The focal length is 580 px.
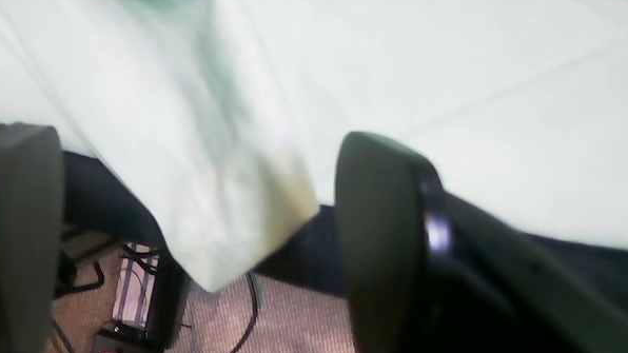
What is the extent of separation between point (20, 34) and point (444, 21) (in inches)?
4.95

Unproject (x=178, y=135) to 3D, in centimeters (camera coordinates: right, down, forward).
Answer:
(-4.1, -1.2, 17.2)

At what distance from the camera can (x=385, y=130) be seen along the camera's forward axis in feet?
0.57

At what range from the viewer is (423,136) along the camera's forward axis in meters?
0.17

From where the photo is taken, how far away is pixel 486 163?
0.573 feet

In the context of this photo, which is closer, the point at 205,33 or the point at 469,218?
the point at 469,218

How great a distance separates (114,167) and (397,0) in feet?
0.31

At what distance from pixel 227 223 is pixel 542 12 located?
0.335ft

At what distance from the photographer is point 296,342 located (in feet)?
3.06

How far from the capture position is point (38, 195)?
0.09 meters

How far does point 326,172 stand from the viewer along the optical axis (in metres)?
0.18

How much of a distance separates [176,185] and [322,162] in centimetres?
4.5

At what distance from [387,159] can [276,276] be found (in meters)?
0.10

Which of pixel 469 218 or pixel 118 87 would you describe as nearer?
pixel 469 218

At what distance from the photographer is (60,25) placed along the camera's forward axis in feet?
0.56

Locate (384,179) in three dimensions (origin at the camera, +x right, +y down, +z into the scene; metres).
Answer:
(0.010, 0.001, 0.094)

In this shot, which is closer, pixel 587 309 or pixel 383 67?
pixel 587 309

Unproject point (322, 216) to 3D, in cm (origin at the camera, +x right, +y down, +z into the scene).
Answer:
(0.2, 1.2, 18.1)

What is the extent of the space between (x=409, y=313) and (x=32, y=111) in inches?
5.57

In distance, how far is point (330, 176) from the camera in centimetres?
17.6

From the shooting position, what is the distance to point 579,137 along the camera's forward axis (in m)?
0.17
